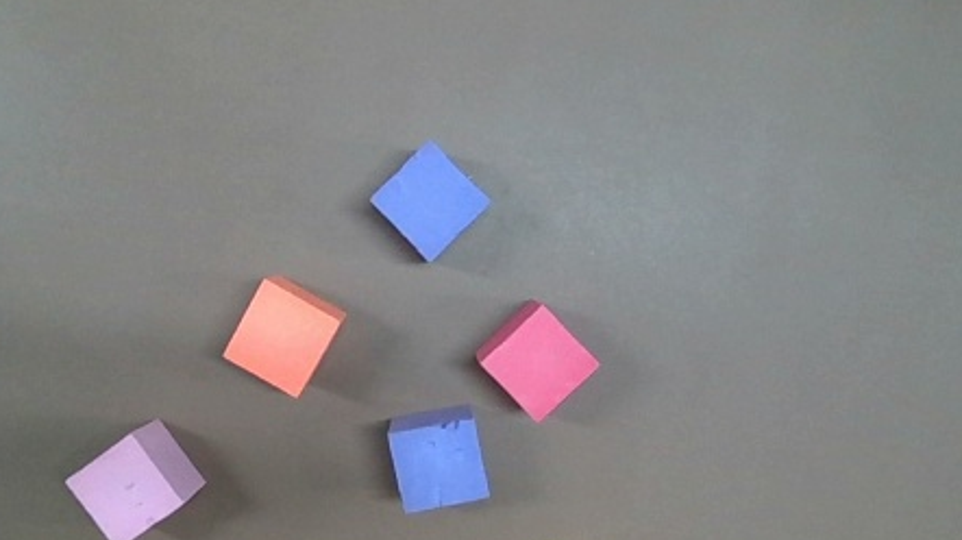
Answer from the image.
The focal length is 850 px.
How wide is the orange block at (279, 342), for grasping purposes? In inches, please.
2.4 inches
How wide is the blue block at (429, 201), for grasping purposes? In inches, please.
2.3 inches
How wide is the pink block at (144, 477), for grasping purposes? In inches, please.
3.0 inches
